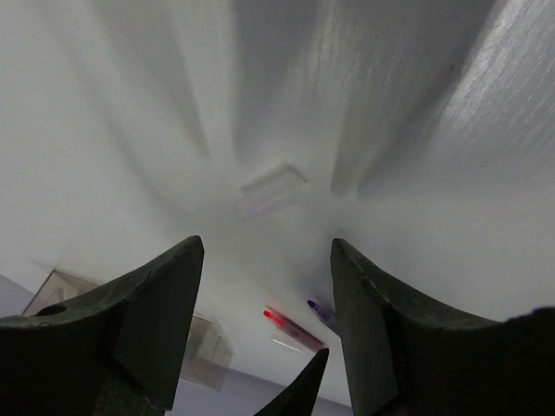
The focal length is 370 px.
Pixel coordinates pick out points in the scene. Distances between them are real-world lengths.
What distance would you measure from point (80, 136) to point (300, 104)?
12.0 centimetres

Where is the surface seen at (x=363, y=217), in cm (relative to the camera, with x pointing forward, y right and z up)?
(16.4, 3.9, -0.4)

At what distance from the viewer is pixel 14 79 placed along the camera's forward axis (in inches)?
6.08

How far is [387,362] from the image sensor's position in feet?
0.227

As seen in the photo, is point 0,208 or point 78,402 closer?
point 78,402

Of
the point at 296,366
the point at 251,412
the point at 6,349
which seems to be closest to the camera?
the point at 6,349

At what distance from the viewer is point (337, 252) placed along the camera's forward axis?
0.429 feet

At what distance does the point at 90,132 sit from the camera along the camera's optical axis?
6.76 inches

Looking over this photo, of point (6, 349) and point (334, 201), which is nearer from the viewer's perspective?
point (6, 349)

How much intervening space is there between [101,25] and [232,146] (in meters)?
0.061

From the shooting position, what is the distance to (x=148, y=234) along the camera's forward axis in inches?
10.34

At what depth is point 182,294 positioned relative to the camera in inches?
4.72

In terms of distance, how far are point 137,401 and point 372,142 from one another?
0.102 meters

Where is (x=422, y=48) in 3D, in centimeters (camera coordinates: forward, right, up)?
(9.2, 3.8, 4.1)

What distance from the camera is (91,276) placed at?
0.442 m

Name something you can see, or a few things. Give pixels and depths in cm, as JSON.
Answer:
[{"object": "pale bar", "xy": [271, 186], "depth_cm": 16.6}]

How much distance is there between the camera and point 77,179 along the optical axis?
0.221 m

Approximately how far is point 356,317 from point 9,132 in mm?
206
